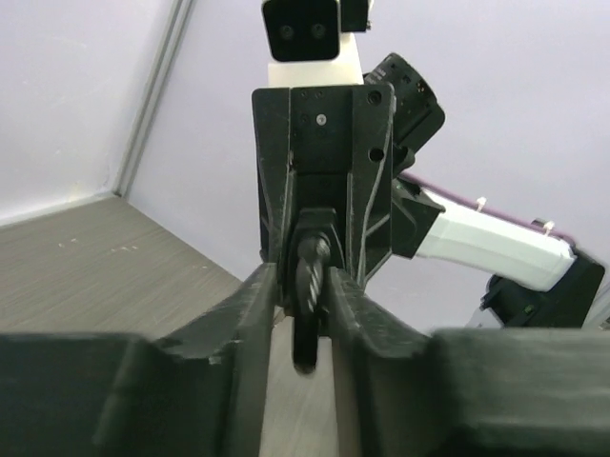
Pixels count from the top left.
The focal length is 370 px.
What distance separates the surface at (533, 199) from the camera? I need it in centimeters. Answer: 68.5 cm
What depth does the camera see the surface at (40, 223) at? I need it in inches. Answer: 28.0 in
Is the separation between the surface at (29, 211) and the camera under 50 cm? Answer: no
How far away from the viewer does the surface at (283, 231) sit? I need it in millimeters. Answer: 181 mm
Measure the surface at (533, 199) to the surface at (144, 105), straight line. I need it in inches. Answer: 32.8 in
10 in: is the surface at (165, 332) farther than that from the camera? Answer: yes
